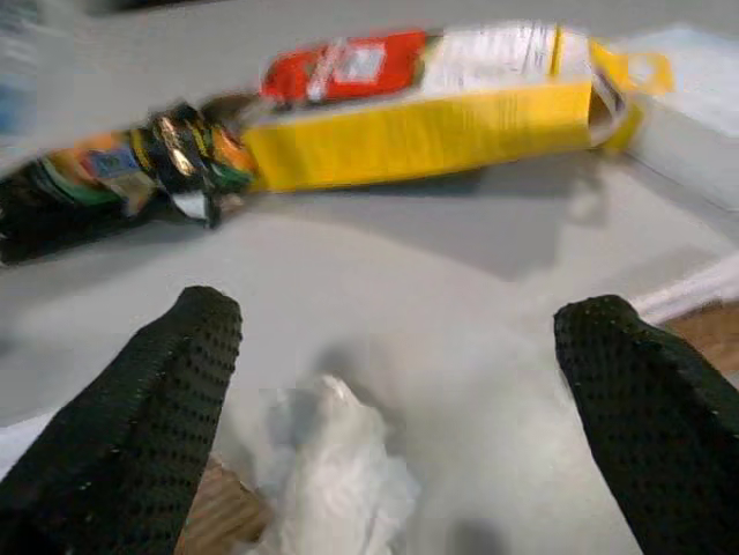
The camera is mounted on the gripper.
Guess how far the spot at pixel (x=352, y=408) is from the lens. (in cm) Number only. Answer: 15.2
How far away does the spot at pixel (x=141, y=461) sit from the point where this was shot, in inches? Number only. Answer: 2.4
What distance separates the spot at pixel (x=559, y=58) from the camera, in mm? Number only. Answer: 194
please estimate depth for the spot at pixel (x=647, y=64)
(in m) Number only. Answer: 0.260
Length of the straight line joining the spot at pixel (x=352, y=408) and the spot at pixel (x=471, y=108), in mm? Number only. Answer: 122
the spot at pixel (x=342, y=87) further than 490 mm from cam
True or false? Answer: False
